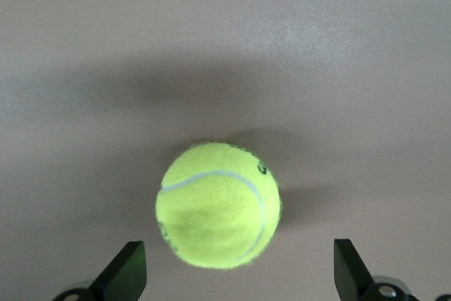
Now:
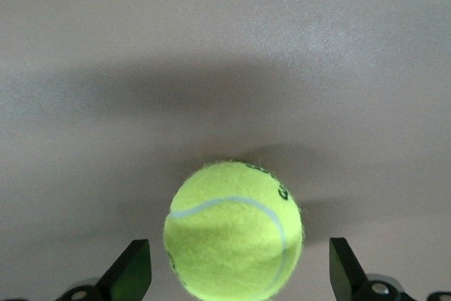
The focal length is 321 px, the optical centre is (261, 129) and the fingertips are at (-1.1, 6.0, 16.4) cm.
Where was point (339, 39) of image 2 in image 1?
[312, 32]
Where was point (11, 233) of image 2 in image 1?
[12, 215]
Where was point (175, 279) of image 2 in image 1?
[167, 246]
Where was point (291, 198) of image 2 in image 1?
[270, 173]
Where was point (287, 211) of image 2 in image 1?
[265, 183]
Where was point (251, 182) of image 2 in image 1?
[233, 159]
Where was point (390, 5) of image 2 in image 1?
[357, 1]
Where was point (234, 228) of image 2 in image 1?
[218, 197]
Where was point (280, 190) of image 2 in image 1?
[260, 166]
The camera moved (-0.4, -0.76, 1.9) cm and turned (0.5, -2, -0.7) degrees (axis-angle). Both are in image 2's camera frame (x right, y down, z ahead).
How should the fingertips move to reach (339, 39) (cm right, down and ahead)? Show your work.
Match in image 1: (312, 32)
Lens distortion: small
Without the rotation = (312, 32) rotated by (-0.5, 2, 0.7) degrees = (325, 35)
Disparity in x = 325 − 339 = -14 px
Pixels from centre = 325 − 261 = 64 px
Depth = (focal length × move right − pixels from centre × move ahead) ÷ disparity = (321 × (-0.4) − 64 × 1.9) ÷ (-14) = (-128.4 − 121.6) ÷ (-14) = -250 ÷ (-14) = 17.9 cm
Right of the camera = (x − centre x) × depth ÷ focal length = (339 − 261) × 17.9 ÷ 321 = 4.3 cm
Down from the camera = (y − centre y) × depth ÷ focal length = (39 − 129) × 17.9 ÷ 321 = -5.0 cm
From the fingertips = (right, down, depth) − fingertips = (4.3, -5.0, 17.9) − (-1.1, 6.0, 16.4) = (5.4, -11.0, 1.5) cm
Between the fingers? no
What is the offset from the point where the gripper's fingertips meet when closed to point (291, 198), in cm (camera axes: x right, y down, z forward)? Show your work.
Match in image 1: (270, 173)
Lens distortion: small
Without the rotation = (270, 173) rotated by (-0.5, 2, 0.7) degrees = (281, 176)
Disparity in y = 176 − 198 = -22 px
Pixels from centre = 176 − 129 = 47 px
Depth = (focal length × move down − pixels from centre × move ahead) ÷ disparity = (321 × (-0.76) − 47 × 1.9) ÷ (-22) = (-243.96 − 89.3) ÷ (-22) = -333.26 ÷ (-22) = 15.1 cm
Right of the camera = (x − centre x) × depth ÷ focal length = (291 − 261) × 15.1 ÷ 321 = 1.4 cm
Down from the camera = (y − centre y) × depth ÷ focal length = (198 − 129) × 15.1 ÷ 321 = 3.2 cm
From the fingertips = (right, down, depth) − fingertips = (1.4, 3.2, 15.1) − (-1.1, 6.0, 16.4) = (2.5, -2.8, -1.3) cm
Between the fingers? no
